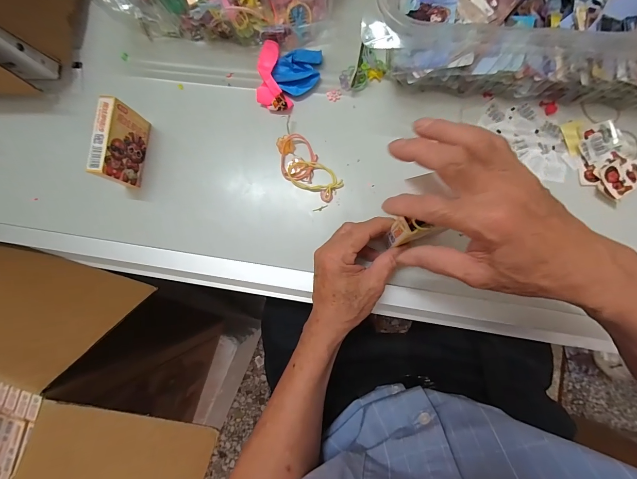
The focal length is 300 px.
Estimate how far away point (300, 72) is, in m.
0.374
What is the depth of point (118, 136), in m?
0.353
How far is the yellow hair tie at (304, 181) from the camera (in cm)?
37.8
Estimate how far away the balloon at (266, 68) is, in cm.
38.0
